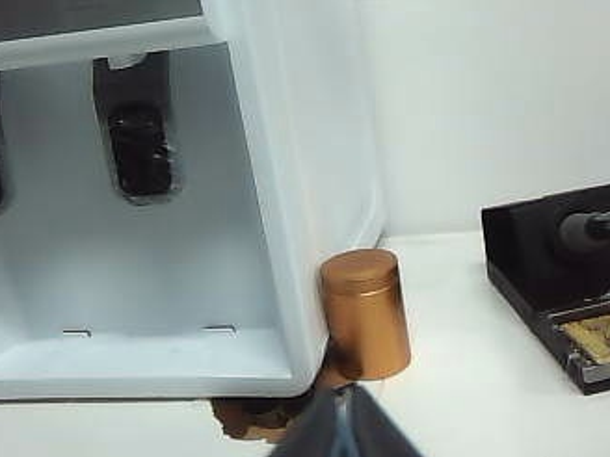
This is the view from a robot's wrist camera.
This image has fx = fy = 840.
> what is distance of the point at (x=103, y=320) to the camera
Roughly 55.6 centimeters.
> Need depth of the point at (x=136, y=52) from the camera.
Roughly 40.6 centimeters.
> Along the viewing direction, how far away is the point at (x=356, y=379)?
Roughly 49.9 centimeters.
